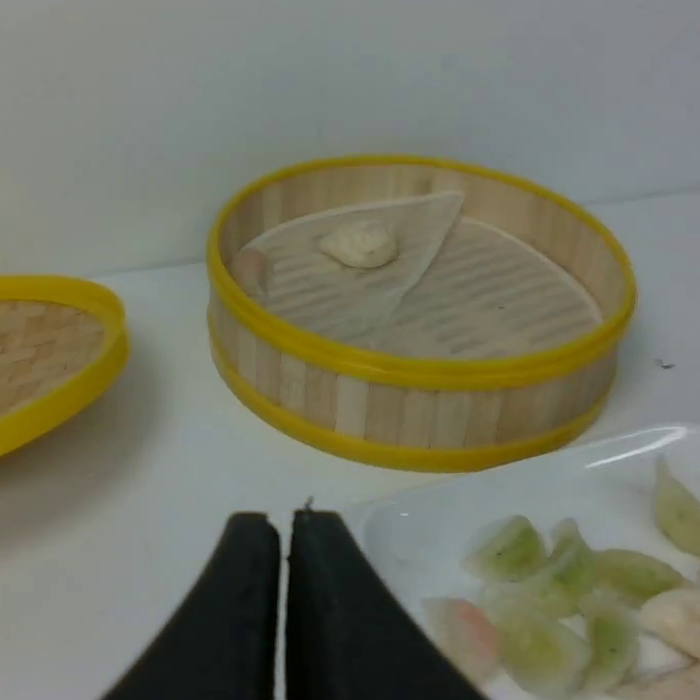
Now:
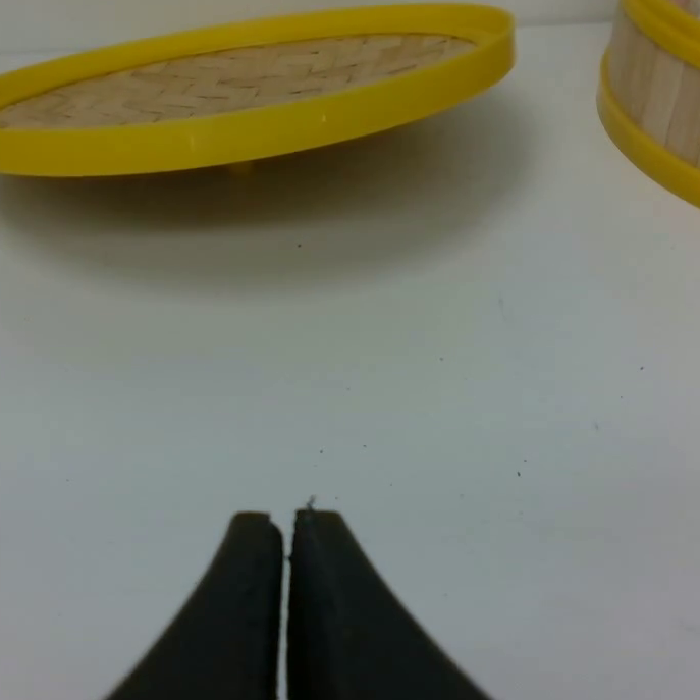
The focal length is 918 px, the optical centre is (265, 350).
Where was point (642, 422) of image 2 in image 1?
hidden
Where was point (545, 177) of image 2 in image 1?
[174, 418]
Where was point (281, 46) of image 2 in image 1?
out of view
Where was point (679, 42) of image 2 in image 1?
[250, 322]
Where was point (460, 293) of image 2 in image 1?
[111, 544]
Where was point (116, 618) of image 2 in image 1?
out of view
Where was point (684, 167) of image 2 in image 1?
[272, 406]
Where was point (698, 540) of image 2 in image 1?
out of view
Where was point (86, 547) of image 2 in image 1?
out of view
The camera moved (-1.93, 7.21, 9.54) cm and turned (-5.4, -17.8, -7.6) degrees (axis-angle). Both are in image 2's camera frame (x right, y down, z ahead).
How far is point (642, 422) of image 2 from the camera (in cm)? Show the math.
Same point in image 1: hidden, so can't triangulate
Depth by eye ≈ 30.5 cm
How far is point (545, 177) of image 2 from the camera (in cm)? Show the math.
Same point in image 1: (174, 418)
Lens distortion: small
Without the rotation = (174, 418) rotated by (5.4, 17.8, 7.6) degrees = (459, 338)
Parallax in y = 338 - 177 = 161 px
Pixels from centre = 338 - 350 = -12 px
Depth = (focal length * move down - pixels from centre * move ahead) / parallax = (918 * 7.21 - (-12) * 9.54) / 161 = (6618.78 - (-114.48)) / 161 = 6733.26 / 161 = 41.8 cm
